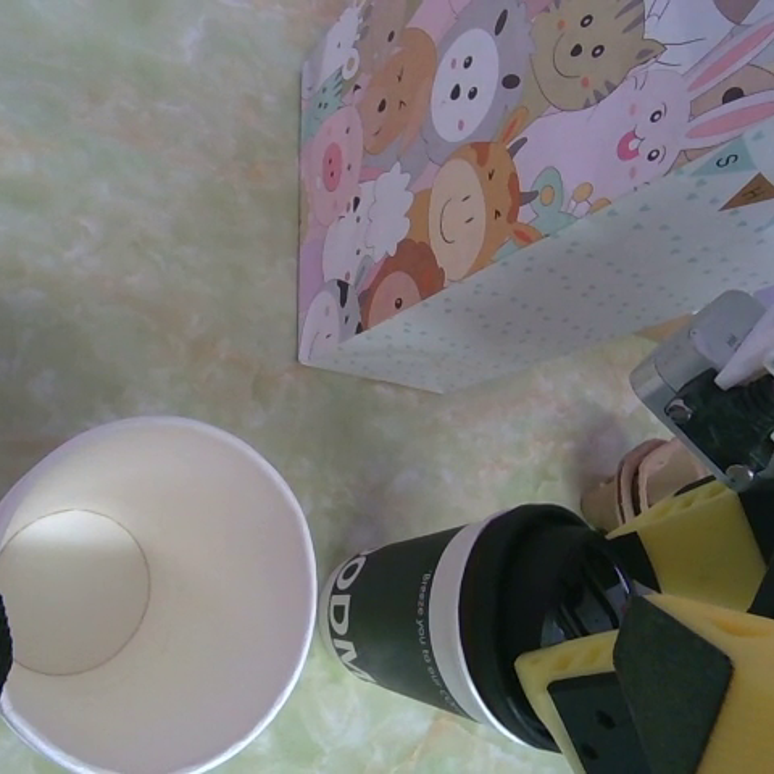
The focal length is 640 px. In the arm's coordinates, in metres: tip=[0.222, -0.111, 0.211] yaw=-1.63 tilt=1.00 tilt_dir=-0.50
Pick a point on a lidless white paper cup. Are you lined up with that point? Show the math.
Lidless white paper cup: at (150, 597)
Going straight down, the gripper lands at: (47, 600)
Offset right in the picture ≈ 0.039 m
Offset up in the picture ≈ 0.002 m
Picture right, in the arm's axes = (cos(yaw), sin(yaw)) = (cos(-1.63), sin(-1.63)) = (-0.059, -0.998)
Picture up, in the arm's axes = (-sin(yaw), cos(yaw)) = (0.998, -0.059)
Move = offset right * picture right + offset up * picture up = 0.039 * (-0.059, -0.998) + 0.002 * (0.998, -0.059) = (0.000, -0.039) m
New position = tip + move = (0.222, -0.111) + (0.000, -0.039) = (0.222, -0.150) m
Distance to move = sqrt(0.000^2 + (-0.039)^2) = 0.039 m
Lined up (within 0.02 m)? 0.039 >= 0.02, so no
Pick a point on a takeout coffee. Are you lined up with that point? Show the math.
Takeout coffee: at (432, 629)
Going straight down, the gripper lands at: (47, 600)
Offset right in the picture ≈ 0.125 m
Offset up in the picture ≈ -0.008 m
Picture right, in the arm's axes = (cos(yaw), sin(yaw)) = (cos(-1.63), sin(-1.63)) = (-0.059, -0.998)
Picture up, in the arm's axes = (-sin(yaw), cos(yaw)) = (0.998, -0.059)
Move = offset right * picture right + offset up * picture up = 0.125 * (-0.059, -0.998) + (-0.008) * (0.998, -0.059) = (-0.015, -0.124) m
New position = tip + move = (0.222, -0.111) + (-0.015, -0.124) = (0.207, -0.235) m
Distance to move = sqrt((-0.015)^2 + (-0.124)^2) = 0.125 m
Lined up (within 0.02 m)? 0.125 >= 0.02, so no
